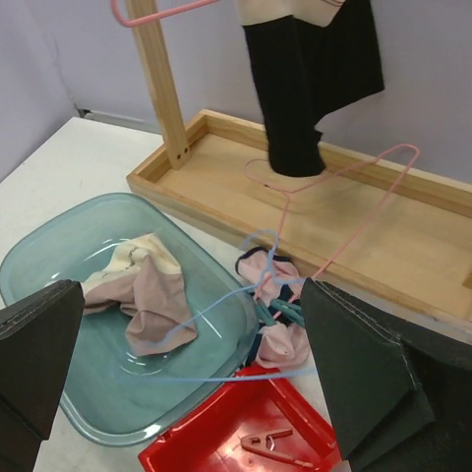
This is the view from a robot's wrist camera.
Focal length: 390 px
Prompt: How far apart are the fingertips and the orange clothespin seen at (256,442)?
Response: about 367 mm

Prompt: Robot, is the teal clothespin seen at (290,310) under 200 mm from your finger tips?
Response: no

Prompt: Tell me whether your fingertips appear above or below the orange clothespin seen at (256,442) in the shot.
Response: above

